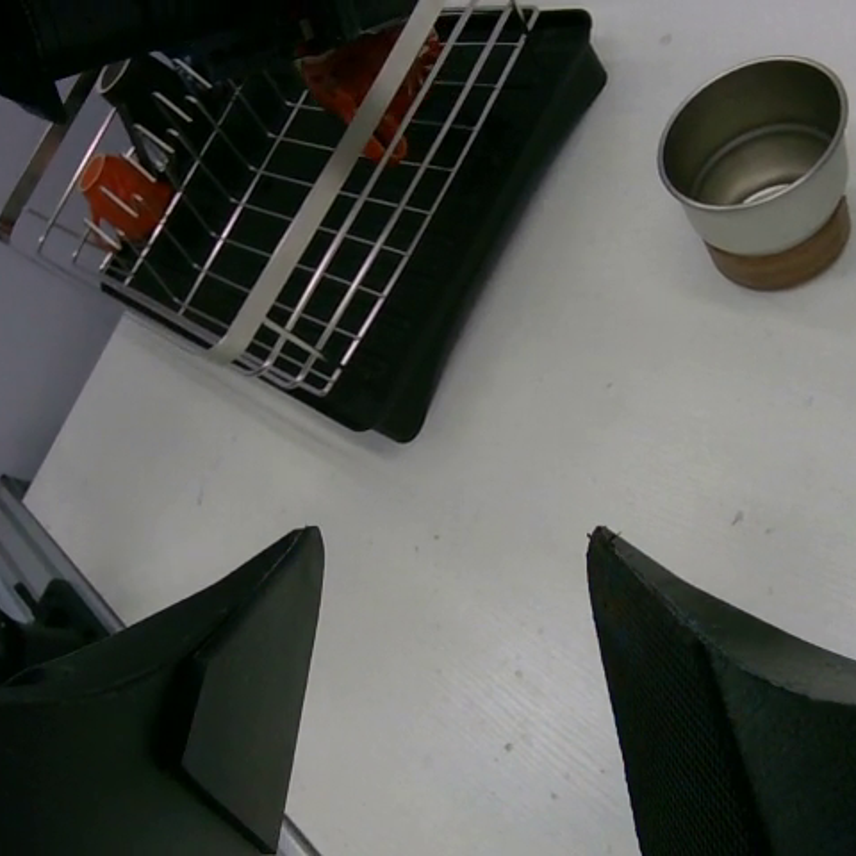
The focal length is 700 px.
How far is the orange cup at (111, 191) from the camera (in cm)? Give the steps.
True size ≈ 7.0 cm
Edge pixels: (82, 174), (159, 218)
Size in pixels = √((159 - 82)² + (218 - 174)²) = 89 px
Distance = focal length × true size / size in pixels = 700 × 7.0 / 89 = 55.1 cm
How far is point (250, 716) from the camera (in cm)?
9.7
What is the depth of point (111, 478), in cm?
63.0
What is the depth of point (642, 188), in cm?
41.6
